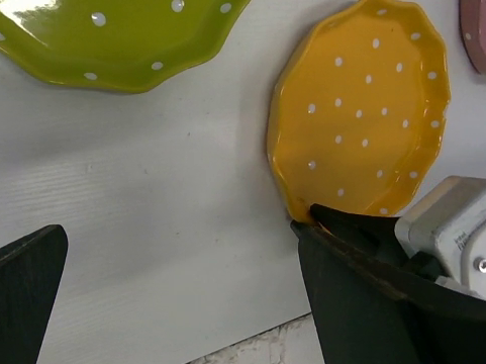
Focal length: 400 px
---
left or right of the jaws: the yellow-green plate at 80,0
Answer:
left
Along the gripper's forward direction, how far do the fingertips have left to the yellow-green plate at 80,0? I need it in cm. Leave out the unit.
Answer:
12.9
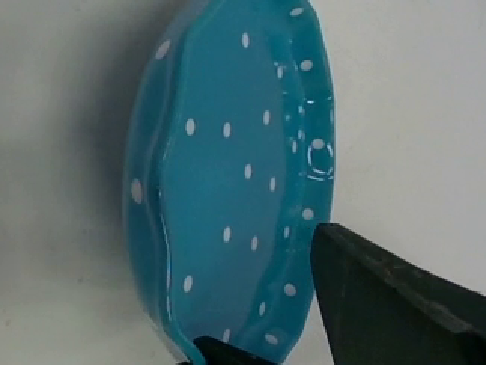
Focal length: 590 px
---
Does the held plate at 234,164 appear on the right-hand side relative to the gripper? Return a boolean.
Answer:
True
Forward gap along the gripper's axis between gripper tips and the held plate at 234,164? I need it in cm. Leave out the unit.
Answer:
10.1
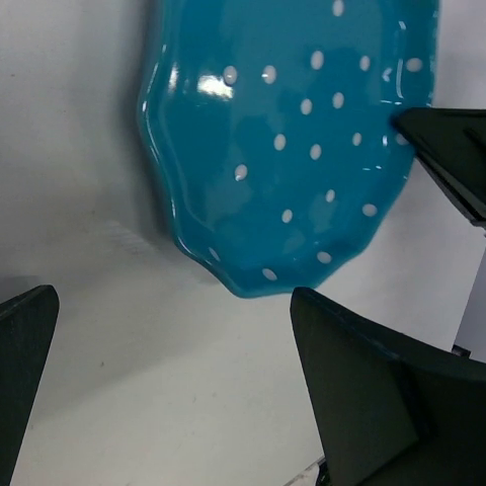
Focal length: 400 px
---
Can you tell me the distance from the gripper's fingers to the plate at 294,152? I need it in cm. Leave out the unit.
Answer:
10.4
